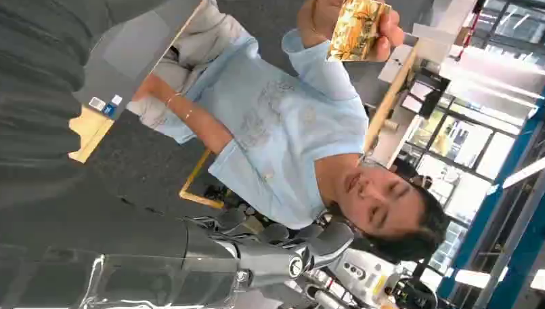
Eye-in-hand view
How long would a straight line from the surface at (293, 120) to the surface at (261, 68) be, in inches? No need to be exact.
Around 8 in
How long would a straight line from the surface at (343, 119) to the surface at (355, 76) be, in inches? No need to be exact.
Around 77 in
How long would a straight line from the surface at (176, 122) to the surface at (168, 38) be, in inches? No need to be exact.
Around 13 in
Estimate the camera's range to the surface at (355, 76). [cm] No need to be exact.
Around 251 cm
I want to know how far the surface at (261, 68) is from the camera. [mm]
Around 802 mm
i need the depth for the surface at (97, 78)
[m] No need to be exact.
Around 0.49 m
